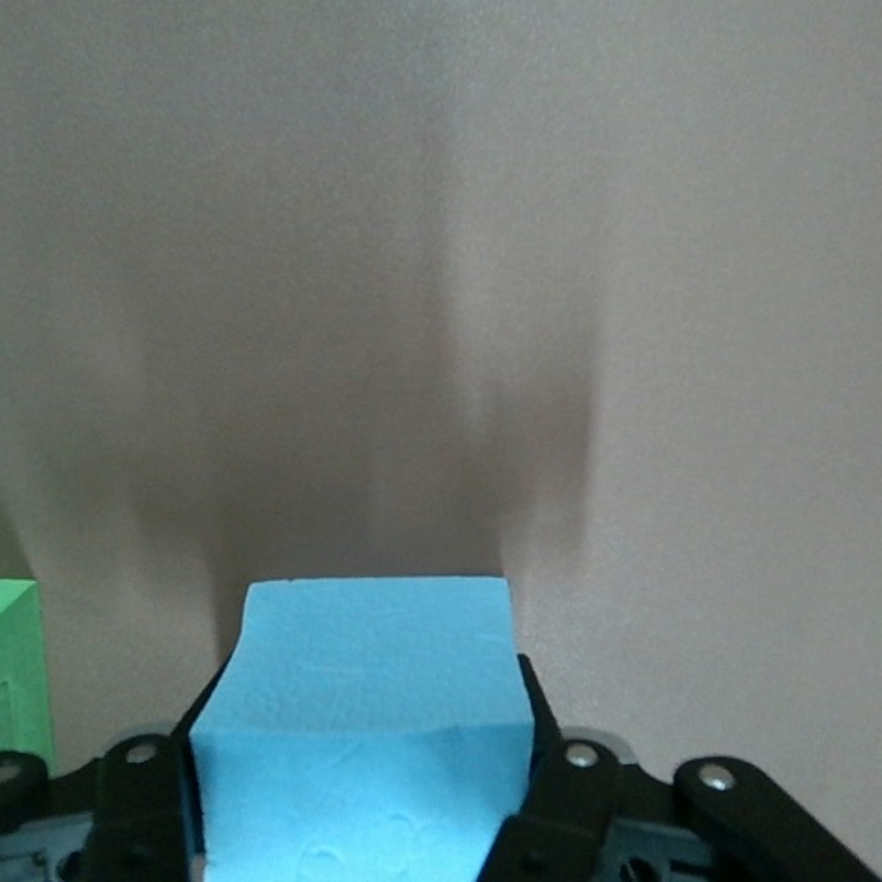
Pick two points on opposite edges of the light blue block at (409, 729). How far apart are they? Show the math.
Physical size ≈ 5.4 cm
Endpoints: (193, 729), (531, 729)
Size in pixels = 531 − 193 = 338 px
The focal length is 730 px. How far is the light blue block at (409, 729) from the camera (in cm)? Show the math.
Depth = focal length × physical size / size in pixels = 730 × 5.4 / 338 = 11.7 cm
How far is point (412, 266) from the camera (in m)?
0.15
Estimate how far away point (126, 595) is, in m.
0.17
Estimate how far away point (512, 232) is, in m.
0.15
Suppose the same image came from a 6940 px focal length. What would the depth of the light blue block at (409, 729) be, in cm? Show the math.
Depth = focal length × physical size / size in pixels = 6940 × 5.4 / 338 = 110.9 cm
